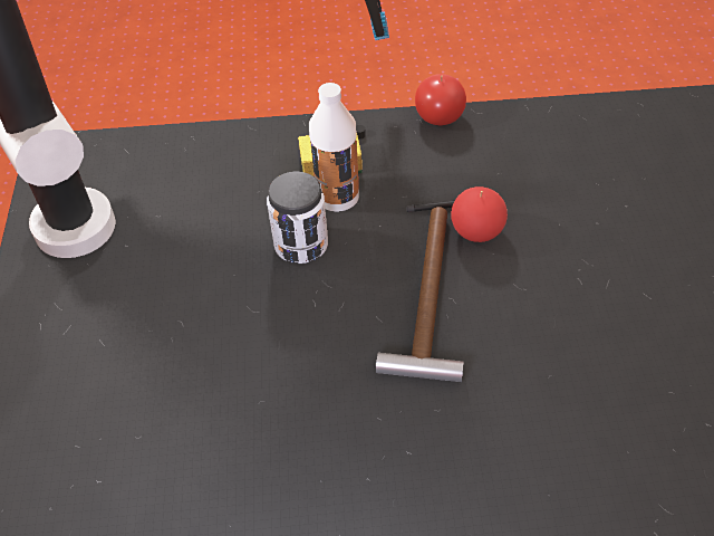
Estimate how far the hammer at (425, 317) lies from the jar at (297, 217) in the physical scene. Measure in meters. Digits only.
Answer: 0.22
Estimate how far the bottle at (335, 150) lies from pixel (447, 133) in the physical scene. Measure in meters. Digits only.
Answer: 0.27
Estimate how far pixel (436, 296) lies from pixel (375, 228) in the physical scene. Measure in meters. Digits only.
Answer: 0.17
